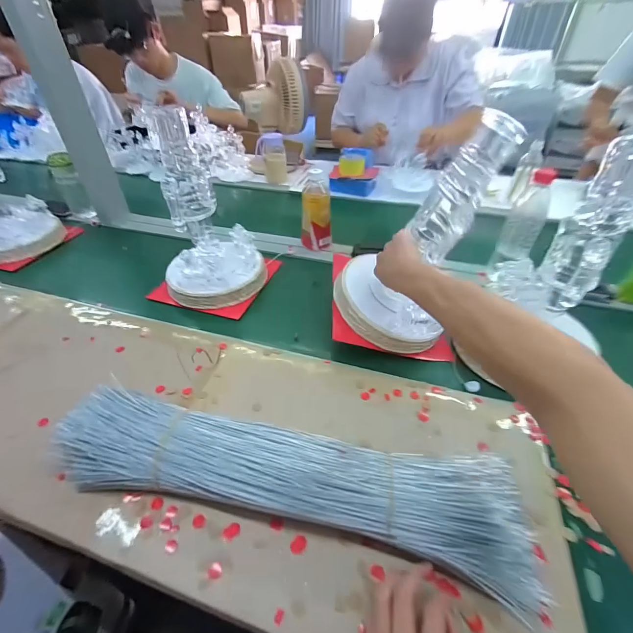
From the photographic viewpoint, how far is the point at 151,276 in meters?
1.067

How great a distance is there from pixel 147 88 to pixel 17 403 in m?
1.572

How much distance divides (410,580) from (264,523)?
0.550 ft

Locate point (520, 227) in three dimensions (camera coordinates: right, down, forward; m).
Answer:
(0.412, -0.180, 0.672)

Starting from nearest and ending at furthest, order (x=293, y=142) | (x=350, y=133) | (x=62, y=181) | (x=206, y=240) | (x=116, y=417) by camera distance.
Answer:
(x=116, y=417), (x=206, y=240), (x=62, y=181), (x=350, y=133), (x=293, y=142)

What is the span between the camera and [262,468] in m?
0.369

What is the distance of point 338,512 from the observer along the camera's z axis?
1.129 ft

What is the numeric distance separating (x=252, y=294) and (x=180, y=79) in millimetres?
1388

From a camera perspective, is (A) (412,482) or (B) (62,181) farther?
(B) (62,181)

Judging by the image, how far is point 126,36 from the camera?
4.093 ft

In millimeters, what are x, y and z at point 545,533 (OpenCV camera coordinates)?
(253, 240, 366)

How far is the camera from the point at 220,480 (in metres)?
0.373

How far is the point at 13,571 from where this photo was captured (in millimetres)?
467

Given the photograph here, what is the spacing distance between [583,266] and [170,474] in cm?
57.0

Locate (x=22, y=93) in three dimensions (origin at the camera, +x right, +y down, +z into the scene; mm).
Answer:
(-1306, -990, 1475)

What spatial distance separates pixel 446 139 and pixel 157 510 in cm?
110.3

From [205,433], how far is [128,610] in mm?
635

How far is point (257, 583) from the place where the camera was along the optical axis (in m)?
0.344

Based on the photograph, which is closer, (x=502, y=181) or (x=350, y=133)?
(x=502, y=181)

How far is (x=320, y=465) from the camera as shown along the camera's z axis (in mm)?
366

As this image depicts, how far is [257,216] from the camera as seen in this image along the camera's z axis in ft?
4.378

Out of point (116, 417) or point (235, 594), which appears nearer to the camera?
point (235, 594)

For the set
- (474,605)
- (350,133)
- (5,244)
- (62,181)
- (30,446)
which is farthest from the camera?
(350,133)
